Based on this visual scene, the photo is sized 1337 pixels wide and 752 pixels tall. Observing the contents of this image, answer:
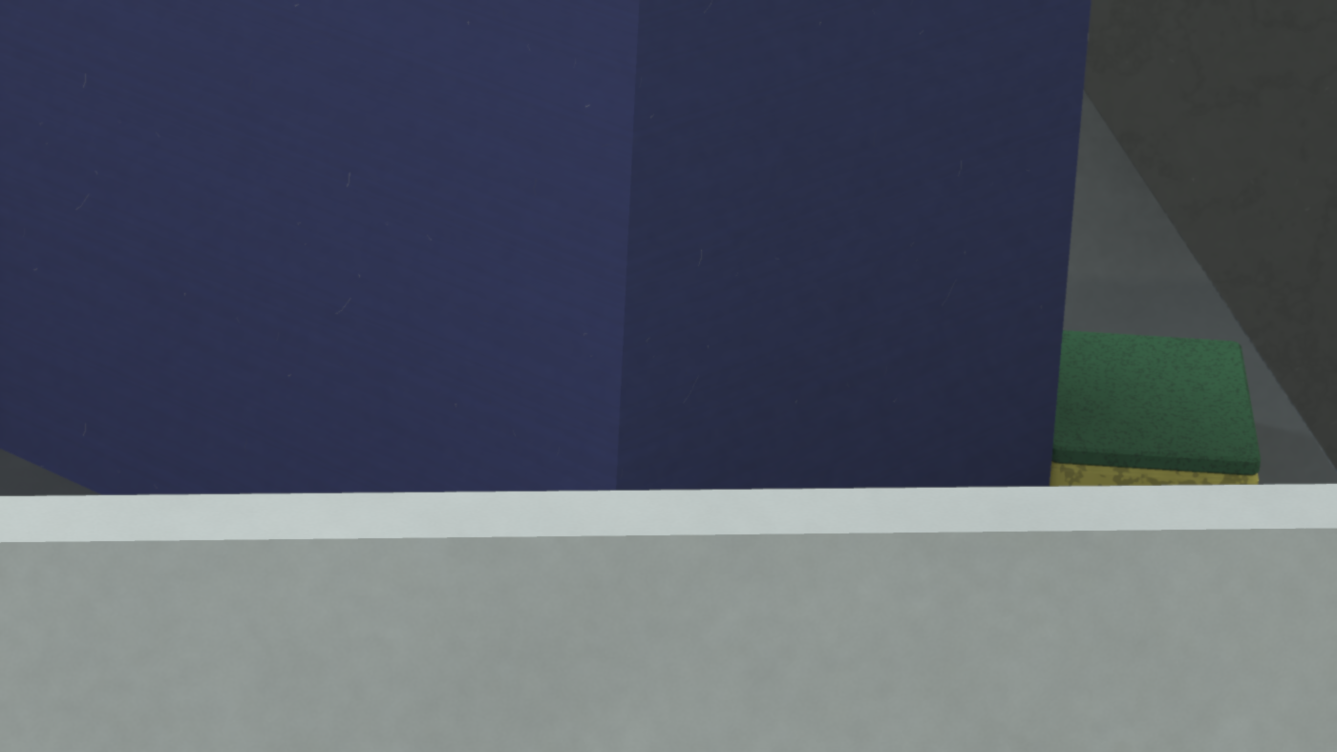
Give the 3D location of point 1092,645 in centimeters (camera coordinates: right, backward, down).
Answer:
(7.8, -85.2, 4.9)

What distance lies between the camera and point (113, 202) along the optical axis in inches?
54.72

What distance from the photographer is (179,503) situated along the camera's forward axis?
83.5 cm

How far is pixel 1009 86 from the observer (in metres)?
1.356

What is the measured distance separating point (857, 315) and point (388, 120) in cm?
14.7

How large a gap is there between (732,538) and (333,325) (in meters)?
0.515

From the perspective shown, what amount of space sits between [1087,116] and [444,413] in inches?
21.93

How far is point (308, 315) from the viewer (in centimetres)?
134.2

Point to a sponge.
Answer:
(1152,412)

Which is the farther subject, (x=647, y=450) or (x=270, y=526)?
(x=647, y=450)

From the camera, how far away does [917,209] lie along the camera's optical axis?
1.340m

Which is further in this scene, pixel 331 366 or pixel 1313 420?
pixel 1313 420

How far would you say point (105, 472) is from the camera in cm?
142.5

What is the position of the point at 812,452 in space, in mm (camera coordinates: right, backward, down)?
(41, -1336, 22)

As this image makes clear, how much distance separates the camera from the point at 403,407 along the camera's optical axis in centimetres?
132.4

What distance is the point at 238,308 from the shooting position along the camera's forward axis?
1.363 meters

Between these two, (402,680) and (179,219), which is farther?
(179,219)

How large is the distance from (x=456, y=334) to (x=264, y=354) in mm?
83
